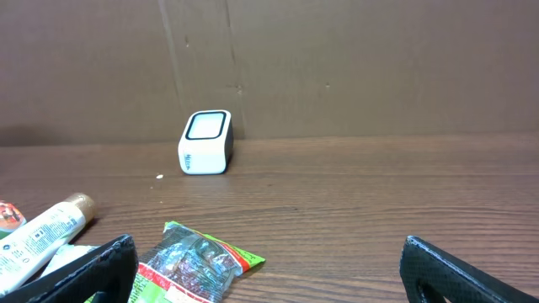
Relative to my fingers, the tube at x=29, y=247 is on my left.
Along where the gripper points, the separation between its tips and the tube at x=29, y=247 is 17.5 centimetres.
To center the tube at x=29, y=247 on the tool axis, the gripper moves 28.9 centimetres left and 17.2 centimetres down.
